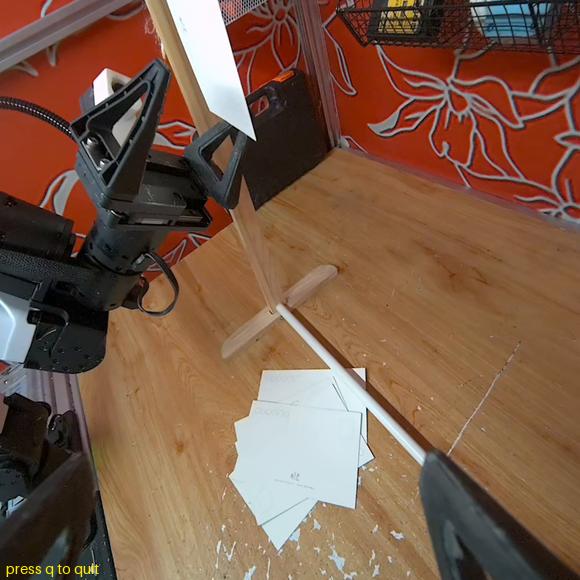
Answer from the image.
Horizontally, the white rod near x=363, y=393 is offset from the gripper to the right.
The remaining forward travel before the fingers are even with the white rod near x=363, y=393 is 0.256m.
